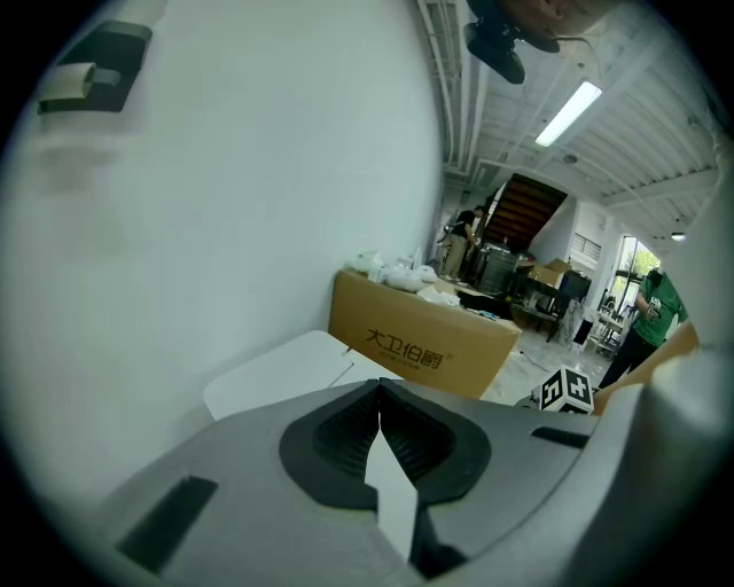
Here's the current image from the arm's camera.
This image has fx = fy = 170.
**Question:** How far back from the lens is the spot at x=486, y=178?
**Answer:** In camera coordinates, the spot at x=486, y=178 has a depth of 107.8 inches.

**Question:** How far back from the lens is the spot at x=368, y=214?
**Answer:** In camera coordinates, the spot at x=368, y=214 has a depth of 35.3 inches.

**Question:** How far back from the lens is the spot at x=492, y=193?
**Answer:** In camera coordinates, the spot at x=492, y=193 has a depth of 127.7 inches.

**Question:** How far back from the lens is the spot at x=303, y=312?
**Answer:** In camera coordinates, the spot at x=303, y=312 has a depth of 26.1 inches.

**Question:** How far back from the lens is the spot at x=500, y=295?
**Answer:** In camera coordinates, the spot at x=500, y=295 has a depth of 105.1 inches.

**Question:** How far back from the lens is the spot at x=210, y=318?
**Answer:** In camera coordinates, the spot at x=210, y=318 has a depth of 13.0 inches.

